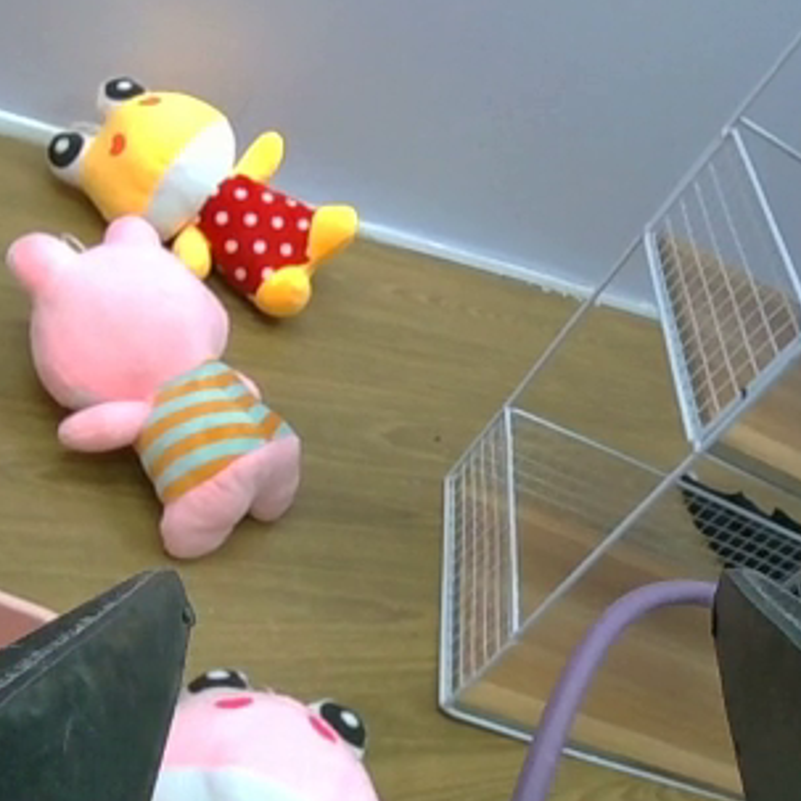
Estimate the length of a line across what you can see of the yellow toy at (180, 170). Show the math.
True size ≈ 17.7 cm
Edge pixels: (101, 122), (327, 258)
Size in pixels = √((327 − 101)² + (258 − 122)²) = 264 px
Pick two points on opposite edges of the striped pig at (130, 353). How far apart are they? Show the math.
True size ≈ 19.0 cm
Edge pixels: (66, 242), (232, 531)
Size in pixels = √((232 − 66)² + (531 − 242)²) = 333 px
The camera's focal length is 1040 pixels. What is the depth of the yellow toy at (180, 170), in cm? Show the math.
Depth = focal length × true size ÷ size in pixels = 1040 × 17.7 ÷ 264 = 69.7 cm
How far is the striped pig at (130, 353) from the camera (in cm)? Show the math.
Depth = focal length × true size ÷ size in pixels = 1040 × 19.0 ÷ 333 = 59.3 cm
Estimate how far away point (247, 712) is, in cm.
44.2
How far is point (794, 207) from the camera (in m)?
1.087
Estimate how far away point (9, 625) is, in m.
0.420
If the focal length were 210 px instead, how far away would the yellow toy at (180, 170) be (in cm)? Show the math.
Depth = focal length × true size ÷ size in pixels = 210 × 17.7 ÷ 264 = 14.1 cm
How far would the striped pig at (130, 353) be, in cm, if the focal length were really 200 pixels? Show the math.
Depth = focal length × true size ÷ size in pixels = 200 × 19.0 ÷ 333 = 11.4 cm
